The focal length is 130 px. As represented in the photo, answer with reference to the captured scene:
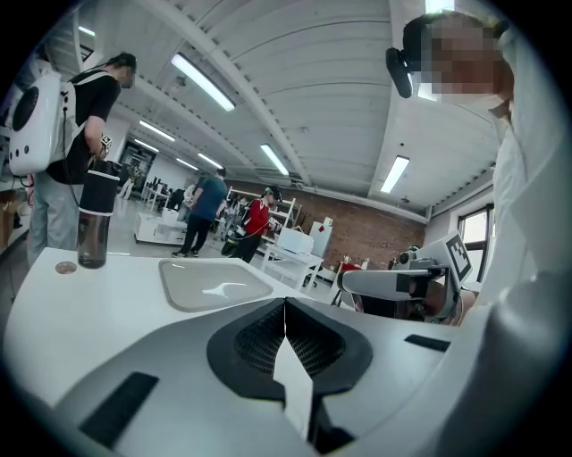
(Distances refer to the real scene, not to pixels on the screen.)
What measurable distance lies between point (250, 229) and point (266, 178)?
3.63 m

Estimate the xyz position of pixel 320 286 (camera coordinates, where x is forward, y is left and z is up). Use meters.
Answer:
(3.333, -0.938, -1.475)

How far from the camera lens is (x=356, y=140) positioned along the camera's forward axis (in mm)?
2015

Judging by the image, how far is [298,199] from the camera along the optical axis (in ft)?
15.50

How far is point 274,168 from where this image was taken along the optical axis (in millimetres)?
4305

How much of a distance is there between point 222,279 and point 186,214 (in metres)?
2.97

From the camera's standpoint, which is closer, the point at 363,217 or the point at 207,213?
the point at 207,213

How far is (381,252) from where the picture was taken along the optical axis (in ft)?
11.04

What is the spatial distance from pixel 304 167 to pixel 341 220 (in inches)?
76.99

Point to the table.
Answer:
[89,311]

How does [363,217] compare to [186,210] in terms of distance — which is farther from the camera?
[363,217]

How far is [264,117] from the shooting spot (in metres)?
1.98

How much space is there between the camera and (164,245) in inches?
79.39

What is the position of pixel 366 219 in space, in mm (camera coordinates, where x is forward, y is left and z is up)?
(3667, -2451, 322)

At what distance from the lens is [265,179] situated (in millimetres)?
5029

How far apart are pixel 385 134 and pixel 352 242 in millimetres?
2979

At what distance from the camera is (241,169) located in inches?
209.29

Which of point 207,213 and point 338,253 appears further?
point 338,253
